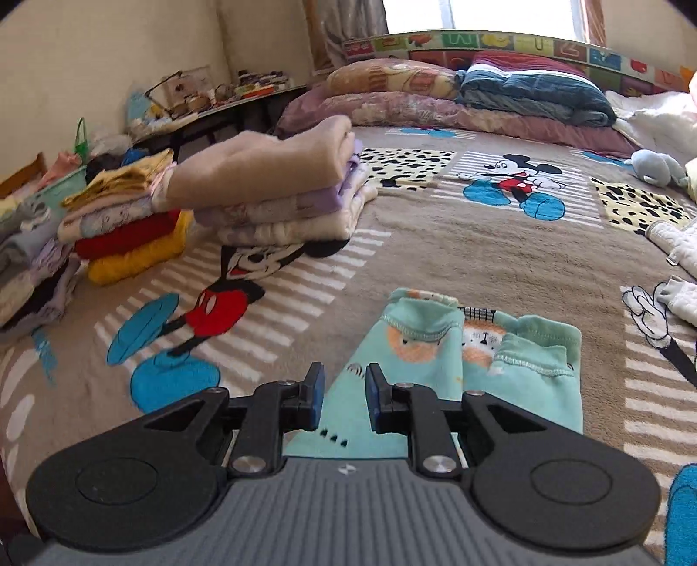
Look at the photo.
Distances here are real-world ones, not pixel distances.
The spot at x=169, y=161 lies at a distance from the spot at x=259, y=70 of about 1713 millimetres.
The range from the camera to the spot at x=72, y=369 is 295 millimetres.
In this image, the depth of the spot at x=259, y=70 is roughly 1685 millimetres.
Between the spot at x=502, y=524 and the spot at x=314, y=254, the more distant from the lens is the spot at x=314, y=254.
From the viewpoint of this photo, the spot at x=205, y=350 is 295 millimetres away.
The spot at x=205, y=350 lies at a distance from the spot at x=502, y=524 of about 304 millimetres.
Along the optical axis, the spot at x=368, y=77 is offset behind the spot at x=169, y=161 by 597 millimetres.
